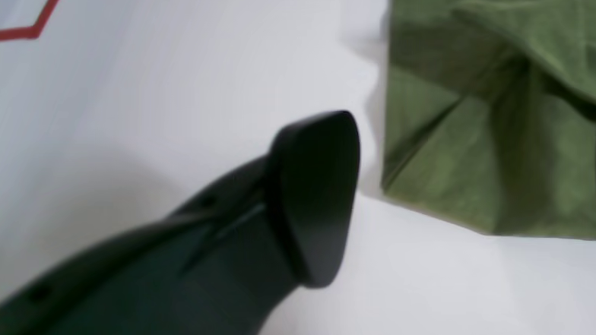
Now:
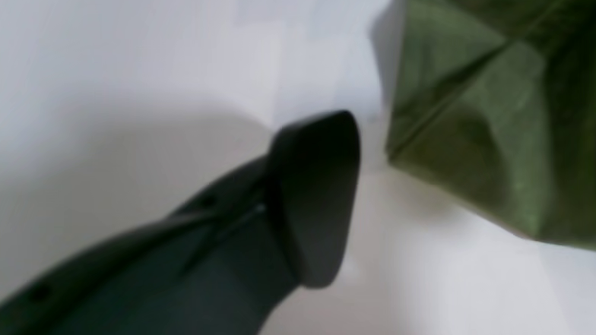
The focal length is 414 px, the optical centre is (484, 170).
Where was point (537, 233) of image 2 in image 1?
[494, 229]
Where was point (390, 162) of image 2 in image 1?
[384, 193]
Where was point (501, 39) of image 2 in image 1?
[456, 96]
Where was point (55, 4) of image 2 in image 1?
[154, 121]
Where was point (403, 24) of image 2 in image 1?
[386, 97]
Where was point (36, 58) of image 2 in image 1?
[146, 159]
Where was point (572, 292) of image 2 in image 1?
[521, 267]
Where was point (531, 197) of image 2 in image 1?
[486, 204]
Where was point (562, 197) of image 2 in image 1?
[509, 201]
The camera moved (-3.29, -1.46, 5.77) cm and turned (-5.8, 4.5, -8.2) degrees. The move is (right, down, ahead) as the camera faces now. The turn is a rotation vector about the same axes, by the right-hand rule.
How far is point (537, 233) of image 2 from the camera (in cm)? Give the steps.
In image 1: (494, 229)
Lens distortion: small
With the camera's turn undone = (494, 229) rotated by (5.8, -4.5, 8.2) degrees = (456, 185)
Parallax in x = 456 - 537 = -81 px
Pixels from centre = 456 - 484 = -28 px
Depth = (focal length * move right - pixels from centre * move ahead) / parallax = (414 * (-3.29) - (-28) * 5.77) / (-81) = (-1362.06 - (-161.56)) / (-81) = -1200.5 / (-81) = 14.8 cm
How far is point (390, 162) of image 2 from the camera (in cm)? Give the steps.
In image 1: (384, 193)
Lens distortion: small
With the camera's turn undone = (384, 193) rotated by (5.8, -4.5, 8.2) degrees = (349, 134)
Parallax in x = 349 - 390 = -41 px
Pixels from centre = 349 - 484 = -135 px
Depth = (focal length * move right - pixels from centre * move ahead) / parallax = (414 * (-3.29) - (-135) * 5.77) / (-41) = (-1362.06 - (-778.95)) / (-41) = -583.11 / (-41) = 14.2 cm
